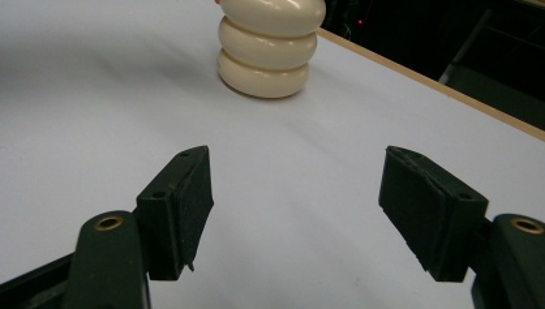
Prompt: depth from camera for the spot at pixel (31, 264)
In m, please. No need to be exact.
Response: Estimated at 0.15 m.

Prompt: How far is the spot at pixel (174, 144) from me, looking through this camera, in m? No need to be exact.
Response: Looks like 0.23 m.

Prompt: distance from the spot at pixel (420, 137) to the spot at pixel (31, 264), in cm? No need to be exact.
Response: The distance is about 32 cm.

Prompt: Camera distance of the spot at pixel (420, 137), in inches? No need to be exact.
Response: Looks like 12 in.

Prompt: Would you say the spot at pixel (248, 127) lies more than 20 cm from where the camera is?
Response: Yes.

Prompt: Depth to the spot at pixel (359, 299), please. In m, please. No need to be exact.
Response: It's about 0.16 m away.

